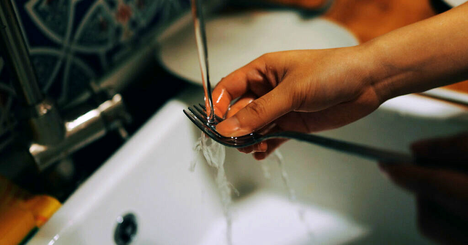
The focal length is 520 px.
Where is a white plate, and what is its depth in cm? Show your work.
Pixel: (248, 41)
Opposite edges: (159, 55), (345, 29)
Span in the image = √((345 - 159)² + (55 - 29)²) = 188 px
True span ≈ 22.9 cm
Depth = focal length × true span / span in the image = 520 × 22.9 / 188 = 63.3 cm
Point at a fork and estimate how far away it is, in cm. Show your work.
Pixel: (305, 137)
Opposite edges: (183, 111), (413, 160)
Span in the image = √((413 - 183)² + (160 - 111)²) = 235 px
True span ≈ 18.7 cm
Depth = focal length × true span / span in the image = 520 × 18.7 / 235 = 41.4 cm
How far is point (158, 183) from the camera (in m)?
0.543
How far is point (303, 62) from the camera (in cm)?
45.8
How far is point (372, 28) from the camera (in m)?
0.677
